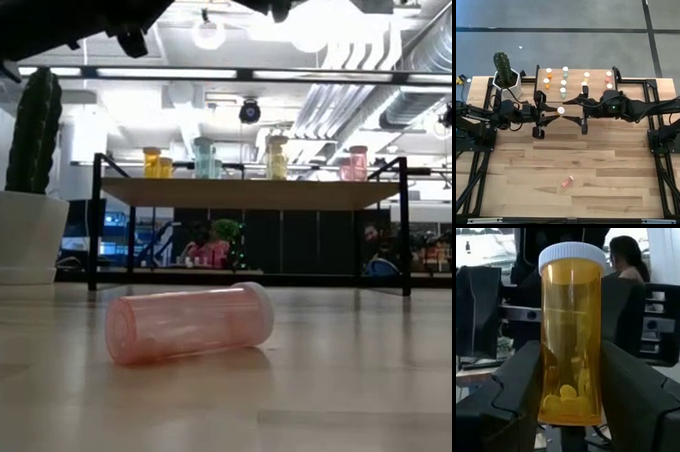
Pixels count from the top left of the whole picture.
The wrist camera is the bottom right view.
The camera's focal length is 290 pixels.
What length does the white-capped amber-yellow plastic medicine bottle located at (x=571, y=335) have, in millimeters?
61 mm
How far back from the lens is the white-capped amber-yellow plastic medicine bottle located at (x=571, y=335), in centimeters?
9.5 cm
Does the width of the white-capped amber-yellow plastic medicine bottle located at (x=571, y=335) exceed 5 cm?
No
